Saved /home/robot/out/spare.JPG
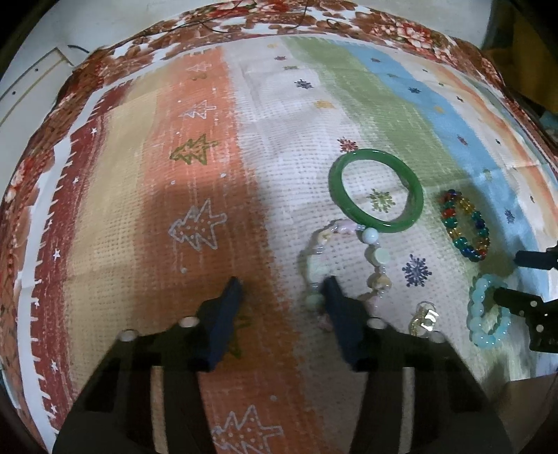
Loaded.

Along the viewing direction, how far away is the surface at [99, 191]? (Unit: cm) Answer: 14.8 centimeters
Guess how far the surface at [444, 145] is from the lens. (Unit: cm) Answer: 18.3 centimeters
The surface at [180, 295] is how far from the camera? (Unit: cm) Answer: 11.3 centimeters
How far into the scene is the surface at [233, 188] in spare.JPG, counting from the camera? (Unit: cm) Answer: 14.6 centimeters
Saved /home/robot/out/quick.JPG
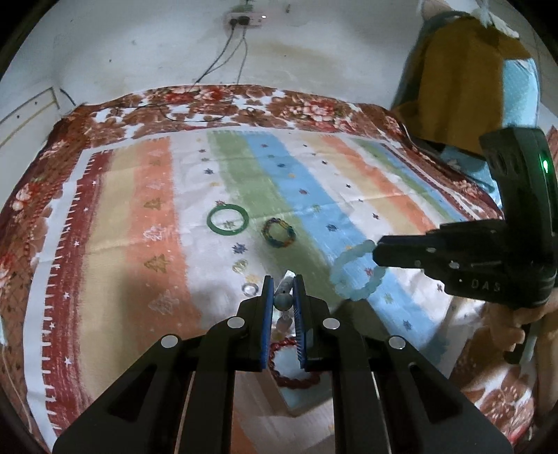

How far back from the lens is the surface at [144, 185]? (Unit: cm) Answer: 38.5 centimeters
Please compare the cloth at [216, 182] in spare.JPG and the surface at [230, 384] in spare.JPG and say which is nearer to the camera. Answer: The surface at [230, 384] in spare.JPG
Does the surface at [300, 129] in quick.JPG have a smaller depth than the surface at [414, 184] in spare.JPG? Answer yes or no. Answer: No
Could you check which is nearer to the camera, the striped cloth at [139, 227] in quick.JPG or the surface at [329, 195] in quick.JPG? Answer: The striped cloth at [139, 227] in quick.JPG
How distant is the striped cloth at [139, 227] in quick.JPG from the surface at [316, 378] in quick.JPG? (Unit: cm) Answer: 35.7 centimeters
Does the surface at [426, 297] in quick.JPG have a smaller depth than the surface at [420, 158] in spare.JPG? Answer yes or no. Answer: No
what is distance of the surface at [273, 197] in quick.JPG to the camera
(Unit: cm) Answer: 45.0 centimeters
